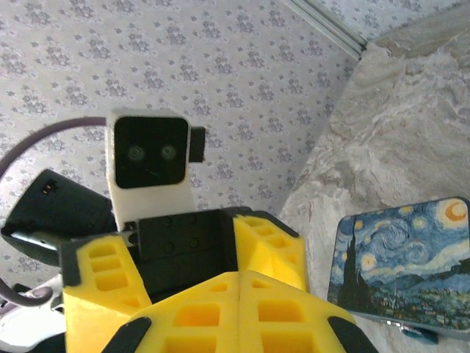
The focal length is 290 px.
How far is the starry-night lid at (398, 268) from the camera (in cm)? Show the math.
Actual size: about 12.4 cm
Endpoints: (398, 207), (398, 319)
Size in the image = 319 - 207 = 112 px
Depth = focal length * actual size / size in the image = 290 * 12.4 / 112 = 32.1 cm
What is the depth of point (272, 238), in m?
0.147
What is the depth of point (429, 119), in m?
0.458
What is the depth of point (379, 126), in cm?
55.4
